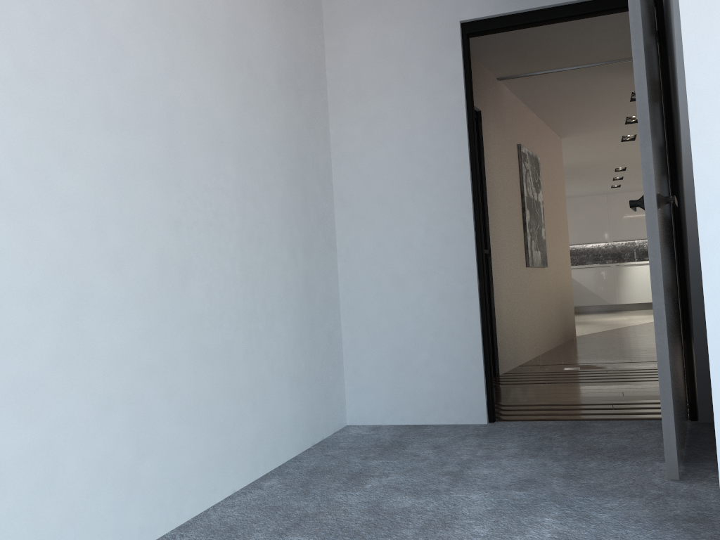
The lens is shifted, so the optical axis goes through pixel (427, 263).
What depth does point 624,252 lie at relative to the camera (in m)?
13.5

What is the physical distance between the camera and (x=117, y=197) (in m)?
1.82

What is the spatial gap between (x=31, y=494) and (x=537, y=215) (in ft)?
17.3

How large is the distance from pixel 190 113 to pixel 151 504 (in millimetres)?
1300

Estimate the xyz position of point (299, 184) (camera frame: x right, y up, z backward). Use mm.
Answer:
(-621, 385, -3000)

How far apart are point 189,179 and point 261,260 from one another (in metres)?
0.53

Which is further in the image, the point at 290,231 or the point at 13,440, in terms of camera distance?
the point at 290,231

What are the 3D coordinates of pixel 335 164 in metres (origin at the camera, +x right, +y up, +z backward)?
(-0.51, 0.54, -3.40)

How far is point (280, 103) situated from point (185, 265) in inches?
42.6

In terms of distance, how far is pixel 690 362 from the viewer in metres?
2.94

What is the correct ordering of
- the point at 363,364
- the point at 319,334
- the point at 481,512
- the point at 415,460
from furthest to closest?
the point at 363,364 > the point at 319,334 > the point at 415,460 > the point at 481,512

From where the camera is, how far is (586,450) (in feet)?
8.35

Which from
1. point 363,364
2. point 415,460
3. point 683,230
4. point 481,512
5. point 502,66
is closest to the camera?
point 481,512

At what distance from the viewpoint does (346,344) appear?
11.0 feet

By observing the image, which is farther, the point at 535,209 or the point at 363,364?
the point at 535,209

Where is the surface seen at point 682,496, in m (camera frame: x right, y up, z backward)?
(0.80, -0.73, -1.95)

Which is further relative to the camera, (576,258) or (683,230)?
(576,258)

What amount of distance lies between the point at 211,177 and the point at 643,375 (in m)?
3.29

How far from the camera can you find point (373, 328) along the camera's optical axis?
10.9 feet

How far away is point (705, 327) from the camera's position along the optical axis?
2589 mm

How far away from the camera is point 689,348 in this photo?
2.94 meters

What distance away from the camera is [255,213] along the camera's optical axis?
8.46ft

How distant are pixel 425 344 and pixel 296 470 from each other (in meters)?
0.98
